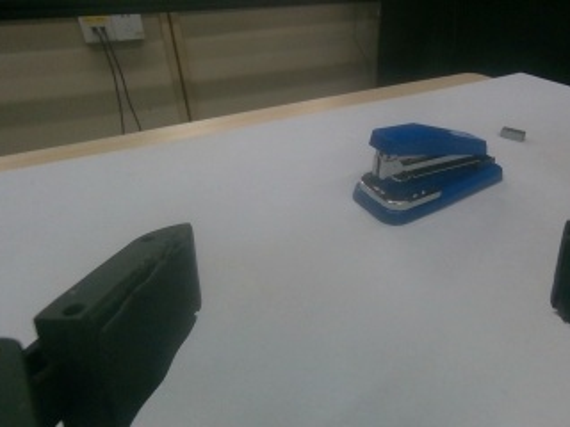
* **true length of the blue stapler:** 11 cm
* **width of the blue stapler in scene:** 7 cm
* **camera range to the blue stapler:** 31 cm
